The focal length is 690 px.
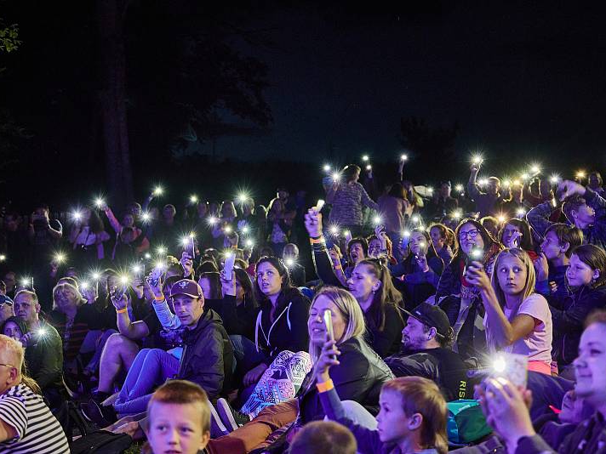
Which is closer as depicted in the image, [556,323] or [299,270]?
[556,323]

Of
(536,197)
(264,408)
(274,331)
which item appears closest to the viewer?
(264,408)

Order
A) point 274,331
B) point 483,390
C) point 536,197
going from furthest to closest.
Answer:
point 536,197 → point 274,331 → point 483,390

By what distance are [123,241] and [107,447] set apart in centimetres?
792

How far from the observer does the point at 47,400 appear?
19.5 feet

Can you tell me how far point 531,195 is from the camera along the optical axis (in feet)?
37.7

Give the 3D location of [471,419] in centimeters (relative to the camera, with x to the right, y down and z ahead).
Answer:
(99, 113, 403)

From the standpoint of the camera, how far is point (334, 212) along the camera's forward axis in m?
11.2

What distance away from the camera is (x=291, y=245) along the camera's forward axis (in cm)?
984

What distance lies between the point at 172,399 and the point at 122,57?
15805 millimetres

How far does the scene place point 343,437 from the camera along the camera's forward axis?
275cm

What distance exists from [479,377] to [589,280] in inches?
41.6

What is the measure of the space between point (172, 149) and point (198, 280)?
1482cm

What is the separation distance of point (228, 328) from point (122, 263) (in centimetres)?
570

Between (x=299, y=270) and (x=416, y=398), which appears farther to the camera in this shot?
(x=299, y=270)

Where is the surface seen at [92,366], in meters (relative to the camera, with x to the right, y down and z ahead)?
(-2.37, 1.57, 7.77)

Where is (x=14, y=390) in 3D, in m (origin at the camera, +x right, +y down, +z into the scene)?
(-1.56, 0.89, 3.73)

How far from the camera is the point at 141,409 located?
6.01m

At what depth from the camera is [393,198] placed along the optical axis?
1083cm

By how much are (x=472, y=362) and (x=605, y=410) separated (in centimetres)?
271

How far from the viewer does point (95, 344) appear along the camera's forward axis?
7.97 m

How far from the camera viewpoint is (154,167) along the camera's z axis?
21.4 meters

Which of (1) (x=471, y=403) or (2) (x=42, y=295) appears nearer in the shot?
(1) (x=471, y=403)
